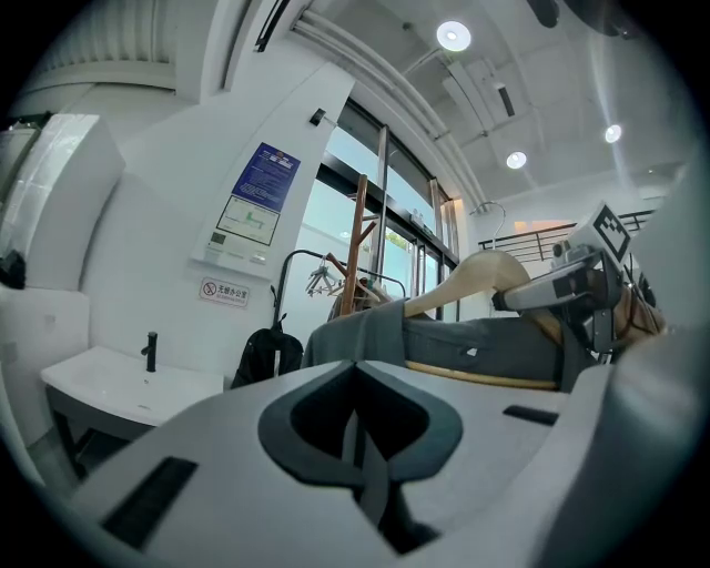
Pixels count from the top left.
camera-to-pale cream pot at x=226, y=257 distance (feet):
can't see any pale cream pot
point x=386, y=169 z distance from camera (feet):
7.2
